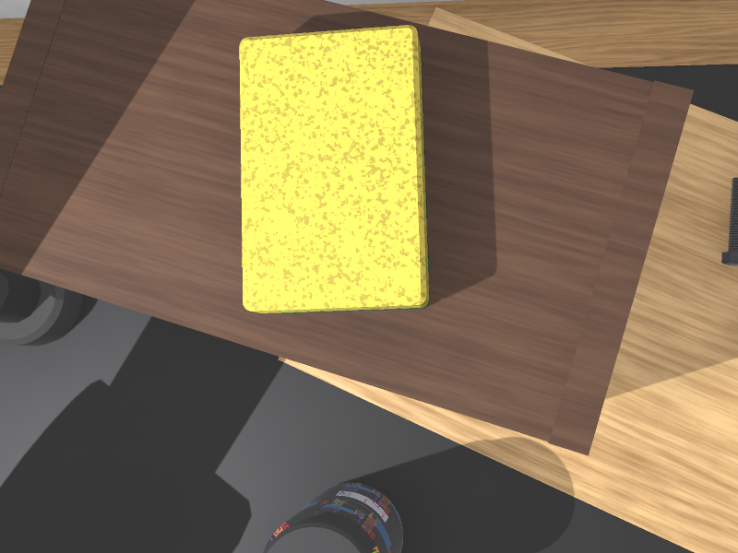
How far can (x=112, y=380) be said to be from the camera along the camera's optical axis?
0.607 m

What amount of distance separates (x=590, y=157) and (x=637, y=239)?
3.8 centimetres

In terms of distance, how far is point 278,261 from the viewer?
0.337 metres

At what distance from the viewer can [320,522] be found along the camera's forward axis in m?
0.447

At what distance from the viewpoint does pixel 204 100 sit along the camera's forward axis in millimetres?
375

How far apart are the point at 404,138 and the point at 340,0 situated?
1012mm

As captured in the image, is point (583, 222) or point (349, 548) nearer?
point (583, 222)

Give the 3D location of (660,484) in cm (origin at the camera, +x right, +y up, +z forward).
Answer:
(18.5, -13.3, 55.3)

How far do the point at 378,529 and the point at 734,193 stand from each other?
0.309m

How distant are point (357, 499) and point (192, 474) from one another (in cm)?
13.7

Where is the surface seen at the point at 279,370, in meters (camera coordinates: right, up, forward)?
(-0.061, -0.065, 0.593)

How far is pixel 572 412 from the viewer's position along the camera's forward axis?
13.46 inches

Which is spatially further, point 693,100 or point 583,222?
point 693,100

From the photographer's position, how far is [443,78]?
362 millimetres

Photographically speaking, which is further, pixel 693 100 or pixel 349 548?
pixel 693 100

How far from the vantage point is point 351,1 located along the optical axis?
50.58 inches

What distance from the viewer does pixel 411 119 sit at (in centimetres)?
33.5

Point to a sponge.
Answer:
(333, 171)
